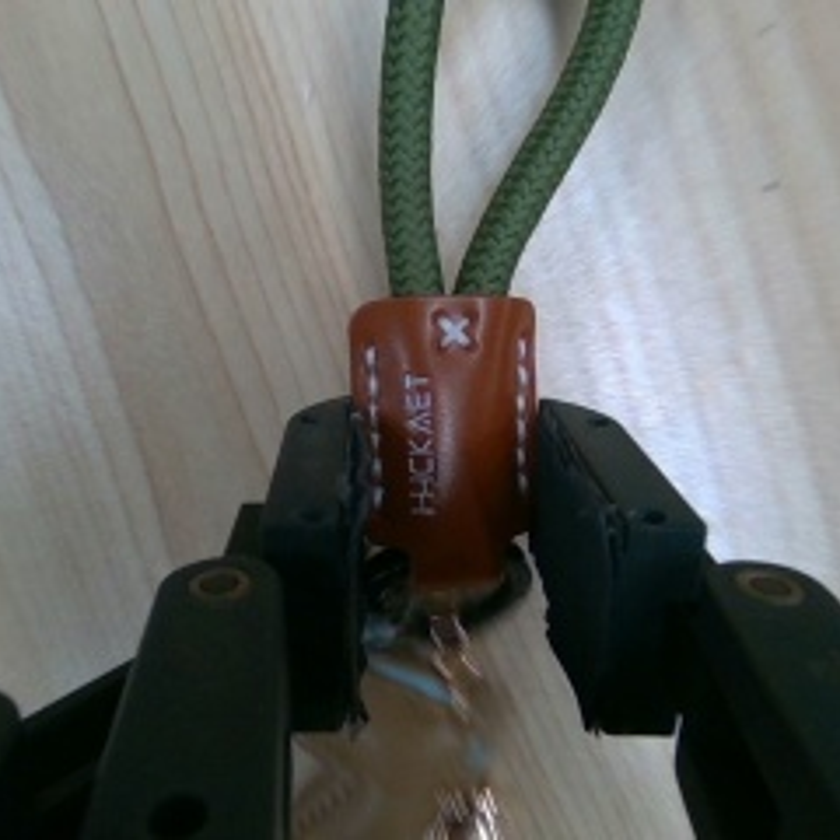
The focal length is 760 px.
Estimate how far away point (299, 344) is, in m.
0.123
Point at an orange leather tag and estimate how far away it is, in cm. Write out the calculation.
Location: (439, 348)
Edges: (442, 299), (442, 596)
Size in the image = 596 − 299 = 297 px
Real size ≈ 3.6 cm
Distance = focal length × real size ÷ size in the image = 760 × 3.6 ÷ 297 = 9.2 cm
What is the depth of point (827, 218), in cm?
12.0
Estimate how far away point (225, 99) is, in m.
0.120
